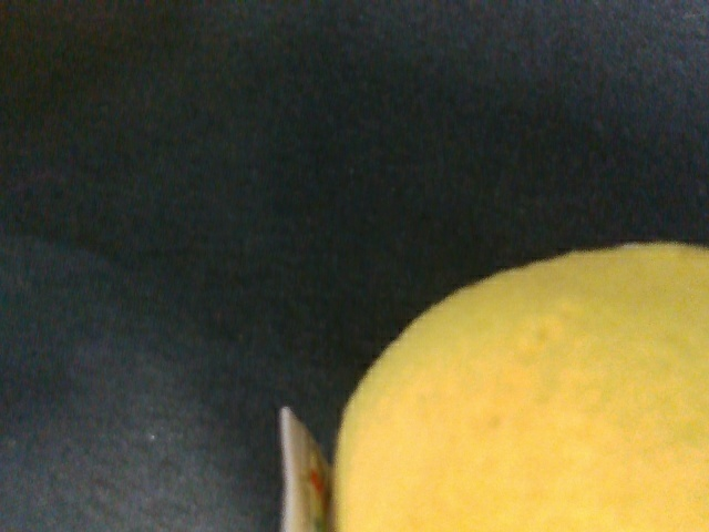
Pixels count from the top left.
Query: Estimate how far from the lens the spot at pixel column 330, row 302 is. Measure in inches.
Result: 4.2 inches
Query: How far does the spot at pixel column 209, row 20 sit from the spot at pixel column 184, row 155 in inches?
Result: 0.8 inches
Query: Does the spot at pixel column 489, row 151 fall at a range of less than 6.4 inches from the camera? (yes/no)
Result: Yes
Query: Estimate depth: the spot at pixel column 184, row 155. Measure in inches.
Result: 4.2 inches
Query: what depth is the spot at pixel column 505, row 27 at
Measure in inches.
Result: 4.1 inches
